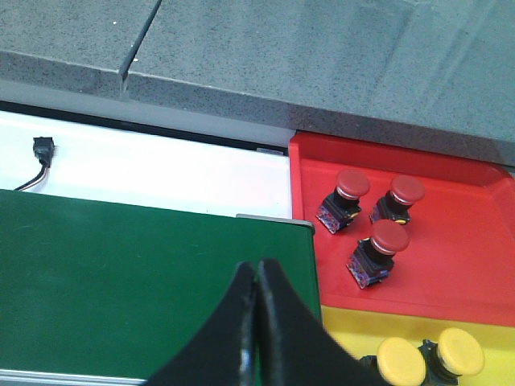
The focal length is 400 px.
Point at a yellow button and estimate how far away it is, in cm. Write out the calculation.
Position in the image: (401, 365)
Edges: (377, 361), (423, 361)
Apparent span = 423 − 377 = 46 px
Actual span ≈ 3.6 cm
Distance from the camera = focal length × actual span ÷ apparent span = 400 × 3.6 ÷ 46 = 31.3 cm
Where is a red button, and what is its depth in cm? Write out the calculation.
Position in the image: (352, 182)
Edges: (340, 171), (365, 193)
Apparent span = √((365 − 340)² + (193 − 171)²) = 33 px
Actual span ≈ 3.5 cm
Distance from the camera = focal length × actual span ÷ apparent span = 400 × 3.5 ÷ 33 = 42.4 cm
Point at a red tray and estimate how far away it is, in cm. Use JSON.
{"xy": [453, 273], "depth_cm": 46.6}
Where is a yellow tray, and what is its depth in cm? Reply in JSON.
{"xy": [358, 330], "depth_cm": 39.2}
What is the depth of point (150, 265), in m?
0.33
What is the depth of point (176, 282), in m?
0.33
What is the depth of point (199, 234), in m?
0.36
